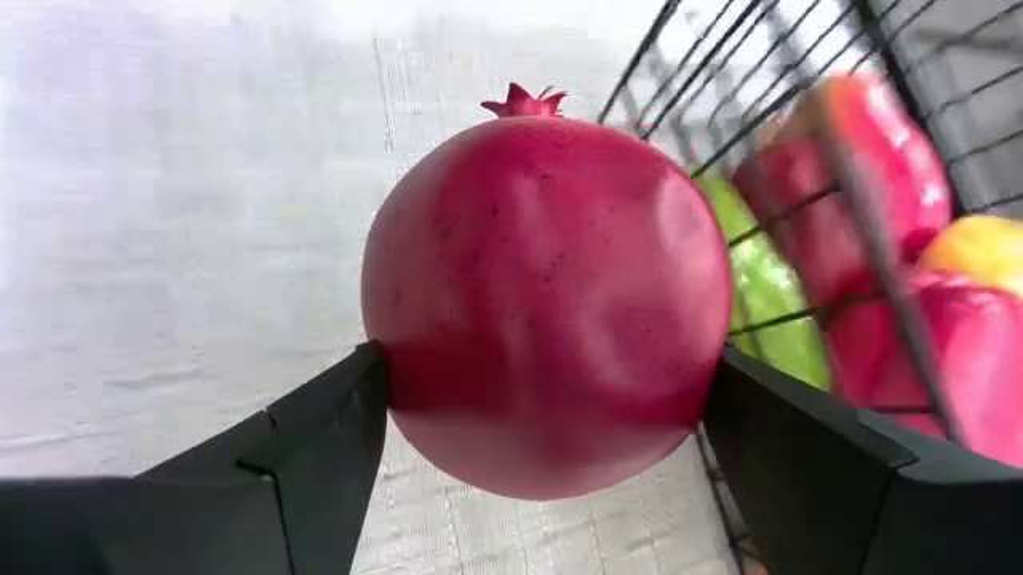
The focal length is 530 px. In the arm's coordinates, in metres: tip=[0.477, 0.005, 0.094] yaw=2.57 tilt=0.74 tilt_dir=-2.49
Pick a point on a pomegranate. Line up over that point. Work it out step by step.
Pomegranate: at (544, 312)
Where the gripper would land: (559, 375)
Error right in the picture ≈ -0.014 m
Error up in the picture ≈ 0.004 m
Picture right, in the arm's axes = (cos(yaw), sin(yaw)) = (cos(2.57), sin(2.57)) = (-0.841, 0.541)
Picture up, in the arm's axes = (-sin(yaw), cos(yaw)) = (-0.541, -0.841)
Move = error right × picture right + error up × picture up = -0.014 × (-0.841, 0.541) + 0.004 × (-0.541, -0.841) = (0.010, -0.011) m
New position = tip + move = (0.477, 0.005) + (0.010, -0.011) = (0.487, -0.006) m
Distance to move = √(0.010² + (-0.011)²) = 0.015 m
Lined up to begin with (within 0.02 m)? 0.015 < 0.02, so yes
